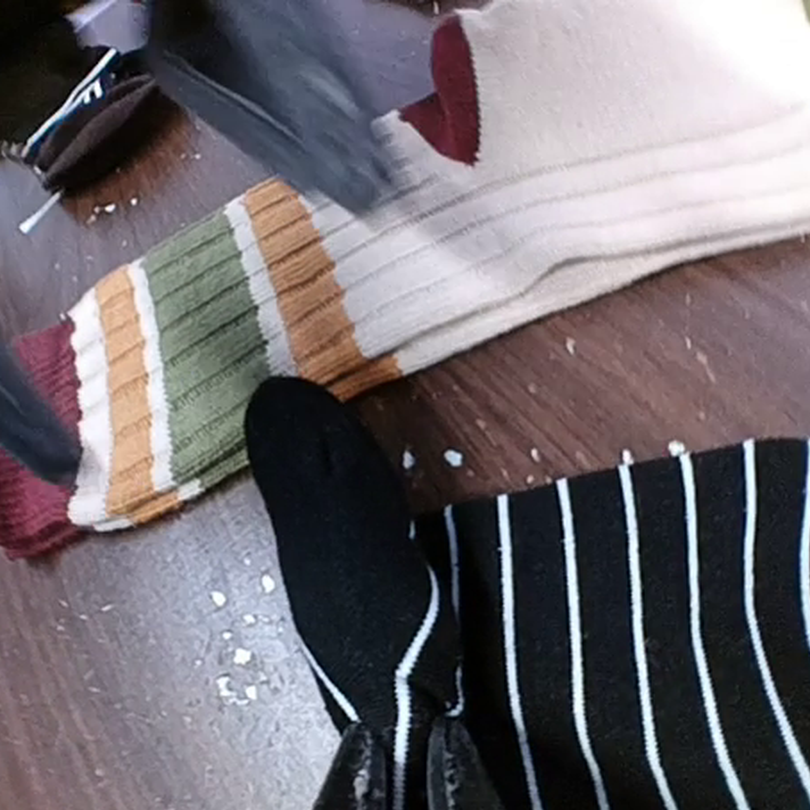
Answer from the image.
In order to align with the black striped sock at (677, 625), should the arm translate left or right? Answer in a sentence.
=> From the hand's current position, the black striped sock at (677, 625) is to the right.
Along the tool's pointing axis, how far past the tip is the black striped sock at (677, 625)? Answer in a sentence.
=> The forward distance from the fingertips along the approach axis to the black striped sock at (677, 625) is 0.009 m.
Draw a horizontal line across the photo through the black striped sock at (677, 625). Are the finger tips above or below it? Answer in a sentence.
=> In the photo, the finger tips are below the black striped sock at (677, 625).
